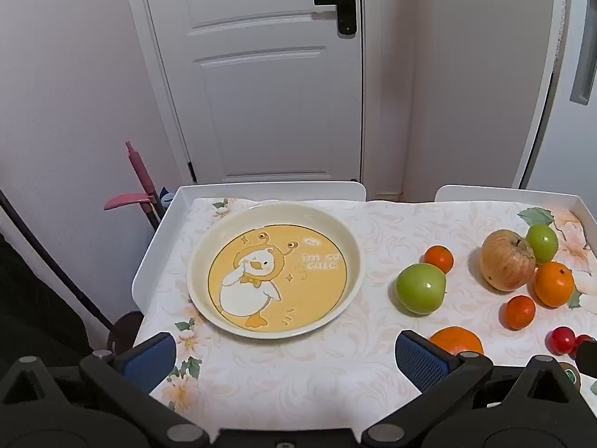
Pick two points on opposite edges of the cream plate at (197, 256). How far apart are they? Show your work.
True size ≈ 19.5 cm
Edge pixels: (188, 285), (362, 257)
Apparent size = √((362 - 188)² + (285 - 257)²) = 176 px
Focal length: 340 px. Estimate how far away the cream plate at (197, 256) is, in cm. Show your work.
Depth = focal length · true size / apparent size = 340 · 19.5 / 176 = 37.7 cm
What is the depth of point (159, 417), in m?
0.065
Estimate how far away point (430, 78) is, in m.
0.887
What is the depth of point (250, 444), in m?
0.058
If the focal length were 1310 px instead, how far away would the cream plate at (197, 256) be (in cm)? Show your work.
Depth = focal length · true size / apparent size = 1310 · 19.5 / 176 = 145.1 cm
